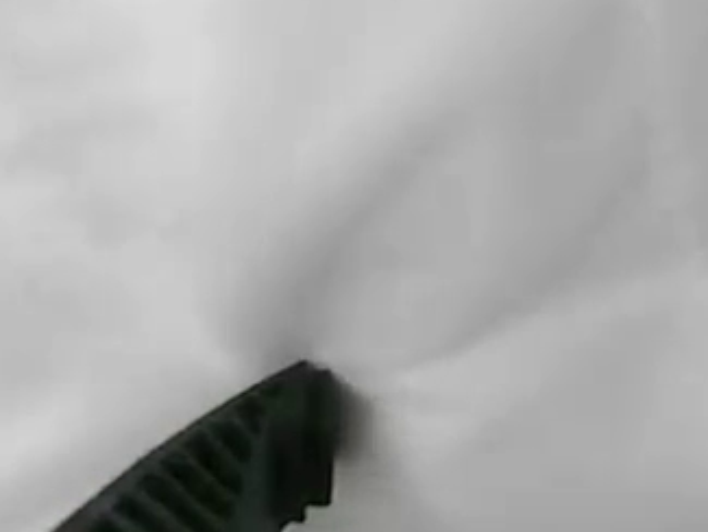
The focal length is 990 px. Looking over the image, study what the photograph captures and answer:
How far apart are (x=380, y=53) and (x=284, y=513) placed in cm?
5.6

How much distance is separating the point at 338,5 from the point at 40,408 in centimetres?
6.7

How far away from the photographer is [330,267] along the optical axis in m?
0.11

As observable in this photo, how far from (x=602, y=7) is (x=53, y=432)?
0.09 m

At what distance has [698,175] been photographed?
0.10 meters

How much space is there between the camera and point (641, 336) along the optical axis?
4.50 inches

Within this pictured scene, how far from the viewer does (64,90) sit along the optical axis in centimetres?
11.0

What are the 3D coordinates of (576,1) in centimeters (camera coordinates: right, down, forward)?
(2.2, -2.6, 9.7)

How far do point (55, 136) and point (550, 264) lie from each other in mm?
58

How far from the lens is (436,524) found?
126 mm

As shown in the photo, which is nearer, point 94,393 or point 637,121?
point 637,121

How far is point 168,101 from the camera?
0.11 m

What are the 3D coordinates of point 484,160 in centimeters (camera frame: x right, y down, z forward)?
(1.4, -1.1, 10.5)

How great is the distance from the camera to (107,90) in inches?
4.31

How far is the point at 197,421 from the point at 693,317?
5.8 cm

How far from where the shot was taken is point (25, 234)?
0.393 feet

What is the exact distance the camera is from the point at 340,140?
0.348ft

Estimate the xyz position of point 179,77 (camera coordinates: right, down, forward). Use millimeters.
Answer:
(-19, -20, 107)

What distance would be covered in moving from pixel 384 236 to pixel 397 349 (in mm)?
15

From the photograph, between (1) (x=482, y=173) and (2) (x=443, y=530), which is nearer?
(1) (x=482, y=173)
